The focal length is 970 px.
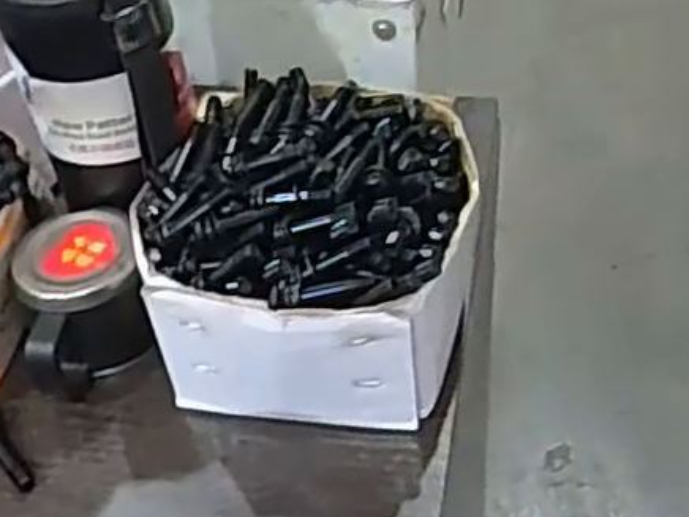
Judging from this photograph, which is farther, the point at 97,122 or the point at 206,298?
the point at 97,122

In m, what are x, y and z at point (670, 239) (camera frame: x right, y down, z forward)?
(0.457, -0.026, 1.330)

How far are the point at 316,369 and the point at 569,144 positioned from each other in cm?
112.7

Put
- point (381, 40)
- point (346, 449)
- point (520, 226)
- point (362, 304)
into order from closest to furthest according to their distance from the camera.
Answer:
1. point (362, 304)
2. point (346, 449)
3. point (381, 40)
4. point (520, 226)

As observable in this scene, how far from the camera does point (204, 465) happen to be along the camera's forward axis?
0.449 meters

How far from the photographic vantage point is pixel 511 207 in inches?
62.30

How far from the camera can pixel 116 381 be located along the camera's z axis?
492 mm

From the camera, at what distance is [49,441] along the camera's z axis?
47.1 centimetres

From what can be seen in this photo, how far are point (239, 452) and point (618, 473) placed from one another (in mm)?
812

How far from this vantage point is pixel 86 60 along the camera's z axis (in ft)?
1.436

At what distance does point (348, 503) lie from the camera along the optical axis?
0.429 m

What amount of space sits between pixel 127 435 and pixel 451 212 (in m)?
0.181

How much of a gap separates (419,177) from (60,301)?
0.572 ft

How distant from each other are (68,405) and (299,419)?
115 mm

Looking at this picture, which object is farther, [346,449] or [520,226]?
[520,226]

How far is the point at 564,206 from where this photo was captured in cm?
149.7

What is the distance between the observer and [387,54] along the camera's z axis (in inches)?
24.61

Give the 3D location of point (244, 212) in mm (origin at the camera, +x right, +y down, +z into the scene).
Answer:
(-44, -21, 435)

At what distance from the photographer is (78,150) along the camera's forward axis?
481 mm

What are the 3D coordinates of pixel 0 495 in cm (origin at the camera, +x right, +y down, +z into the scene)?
(-15.0, 10.3, 45.4)

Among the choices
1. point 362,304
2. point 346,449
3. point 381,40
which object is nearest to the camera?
point 362,304

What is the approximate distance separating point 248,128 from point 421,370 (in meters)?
0.146

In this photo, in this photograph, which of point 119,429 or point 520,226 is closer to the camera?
point 119,429
